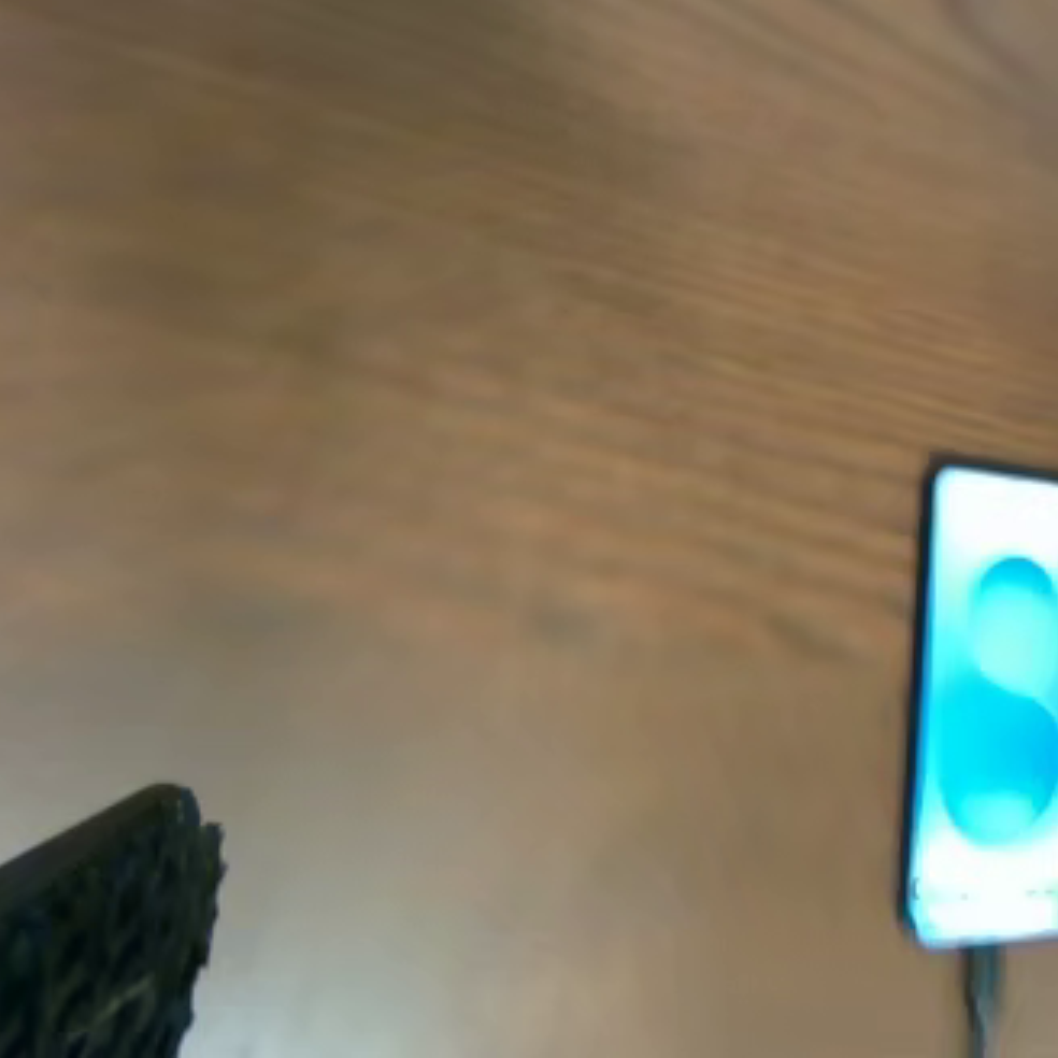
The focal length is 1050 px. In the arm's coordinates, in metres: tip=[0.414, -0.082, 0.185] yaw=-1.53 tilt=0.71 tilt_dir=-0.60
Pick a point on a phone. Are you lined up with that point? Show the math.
Phone: at (1011, 520)
Where the gripper would land if it went straight down: (322, 673)
Error right in the picture ≈ 0.225 m
Error up in the picture ≈ 0.046 m
Picture right, in the arm's axes = (cos(yaw), sin(yaw)) = (cos(-1.53), sin(-1.53)) = (0.041, -0.999)
Picture up, in the arm's axes = (-sin(yaw), cos(yaw)) = (0.999, 0.041)
Move = error right × picture right + error up × picture up = 0.225 × (0.041, -0.999) + 0.046 × (0.999, 0.041) = (0.055, -0.223) m
Target = tip + move = (0.414, -0.082) + (0.055, -0.223) = (0.469, -0.305) m
Length of the move = √(0.055² + (-0.223)²) = 0.230 m
Lined up (within 0.02 m)? 0.230 ≥ 0.02, so no
